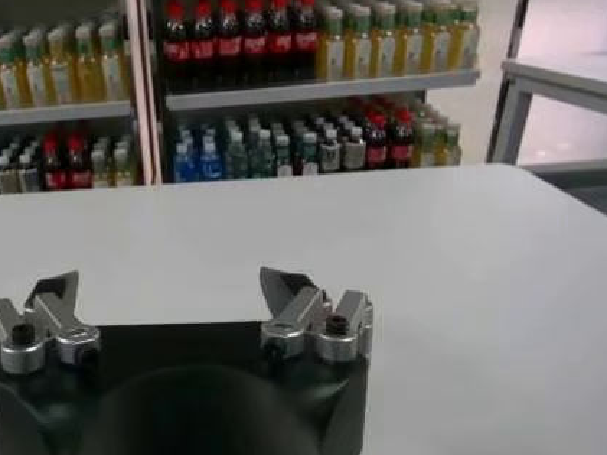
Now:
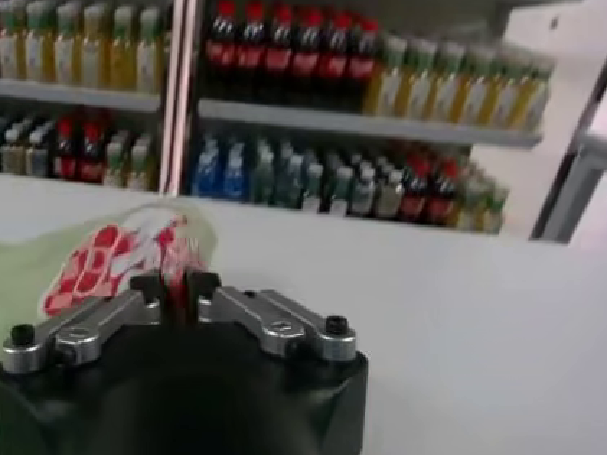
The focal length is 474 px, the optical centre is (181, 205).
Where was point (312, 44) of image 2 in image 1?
[258, 26]
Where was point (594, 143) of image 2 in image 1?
[519, 70]
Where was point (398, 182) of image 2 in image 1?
[359, 137]
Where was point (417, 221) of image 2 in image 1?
[383, 167]
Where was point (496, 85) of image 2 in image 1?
[430, 34]
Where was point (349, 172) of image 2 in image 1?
[314, 136]
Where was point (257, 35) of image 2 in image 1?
[207, 28]
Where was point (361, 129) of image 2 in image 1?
[317, 95]
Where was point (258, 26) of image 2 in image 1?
[207, 19]
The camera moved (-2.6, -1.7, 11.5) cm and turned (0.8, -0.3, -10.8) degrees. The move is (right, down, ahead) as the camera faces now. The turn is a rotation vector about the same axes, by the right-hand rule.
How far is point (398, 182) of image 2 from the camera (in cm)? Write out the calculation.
Match in image 1: (359, 137)
Lens distortion: small
With the camera's turn undone = (359, 137) rotated by (-0.8, 0.3, 10.8) degrees = (371, 178)
Shift in x = 371 - 398 = -27 px
Pixels from centre = 371 - 181 = 190 px
Depth = (focal length * move right - pixels from centre * move ahead) / shift = (474 * (-2.6) - 190 * 11.5) / (-27) = (-1232.4 - 2185) / (-27) = -3417.4 / (-27) = 126.6 cm
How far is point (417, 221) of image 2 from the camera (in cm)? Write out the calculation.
Match in image 1: (383, 167)
Lens distortion: small
With the camera's turn undone = (383, 167) rotated by (-0.8, 0.3, 10.8) degrees = (389, 212)
Shift in x = 389 - 417 = -28 px
Pixels from centre = 389 - 181 = 208 px
Depth = (focal length * move right - pixels from centre * move ahead) / shift = (474 * (-2.6) - 208 * 11.5) / (-28) = (-1232.4 - 2392) / (-28) = -3624.4 / (-28) = 129.4 cm
